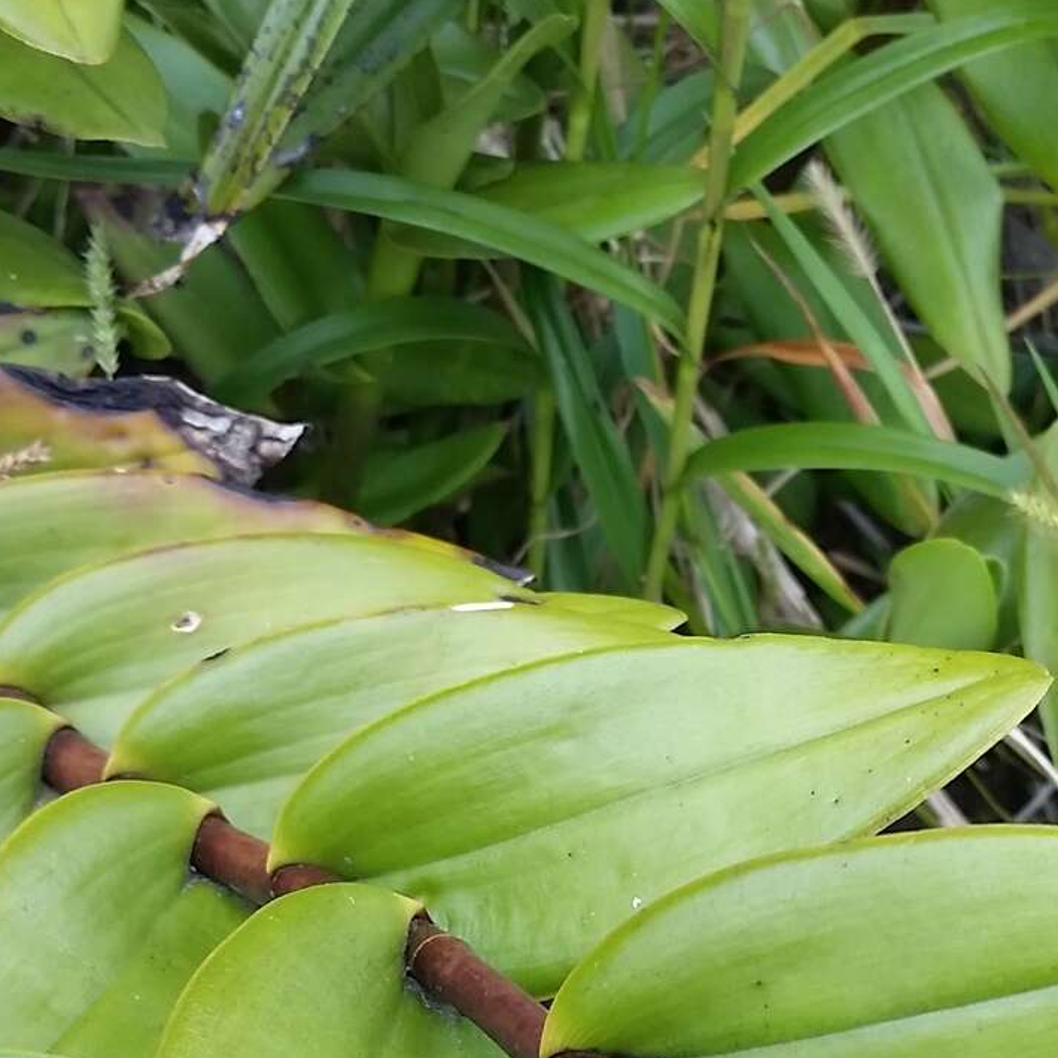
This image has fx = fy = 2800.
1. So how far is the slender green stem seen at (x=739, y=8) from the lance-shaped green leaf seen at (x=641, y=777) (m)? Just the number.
0.18
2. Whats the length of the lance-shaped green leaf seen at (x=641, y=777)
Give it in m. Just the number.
0.11
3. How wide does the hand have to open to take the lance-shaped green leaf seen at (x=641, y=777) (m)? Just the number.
0.03
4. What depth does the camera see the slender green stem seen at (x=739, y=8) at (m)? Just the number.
0.50
